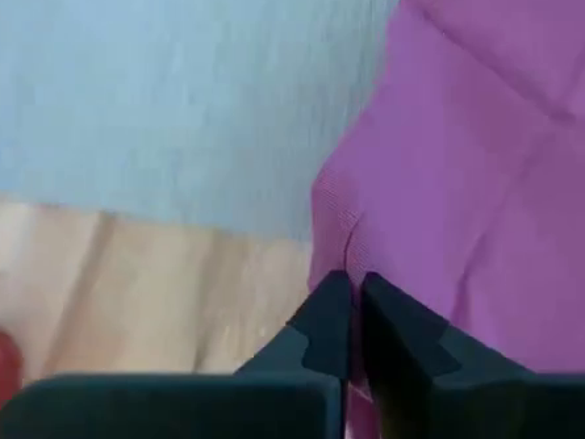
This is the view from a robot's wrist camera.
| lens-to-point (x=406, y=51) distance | 248 mm |
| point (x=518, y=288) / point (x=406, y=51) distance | 149 mm |
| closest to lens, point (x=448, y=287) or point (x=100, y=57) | Point (x=448, y=287) |
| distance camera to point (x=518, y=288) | 220 mm |
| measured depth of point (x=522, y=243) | 224 mm |
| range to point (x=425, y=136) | 235 mm |
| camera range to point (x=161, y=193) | 251 mm |
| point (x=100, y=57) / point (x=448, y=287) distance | 250 mm |
